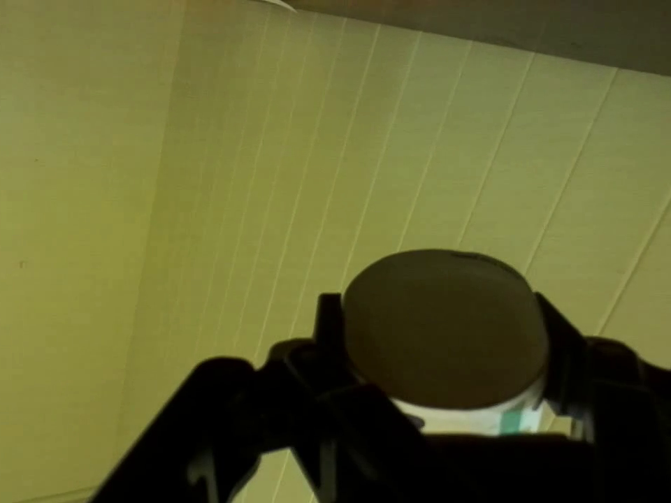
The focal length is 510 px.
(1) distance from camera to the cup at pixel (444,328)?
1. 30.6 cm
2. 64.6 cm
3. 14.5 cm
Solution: 3.
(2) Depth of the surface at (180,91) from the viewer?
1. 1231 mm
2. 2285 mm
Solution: 1.
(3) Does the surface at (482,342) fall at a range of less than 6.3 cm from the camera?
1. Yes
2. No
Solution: 2.
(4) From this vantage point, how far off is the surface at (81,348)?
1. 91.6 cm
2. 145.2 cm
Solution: 2.
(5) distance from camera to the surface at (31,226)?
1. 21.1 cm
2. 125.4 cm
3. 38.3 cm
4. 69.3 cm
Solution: 2.
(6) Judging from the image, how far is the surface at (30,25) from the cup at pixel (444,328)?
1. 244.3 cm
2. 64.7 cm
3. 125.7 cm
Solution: 3.
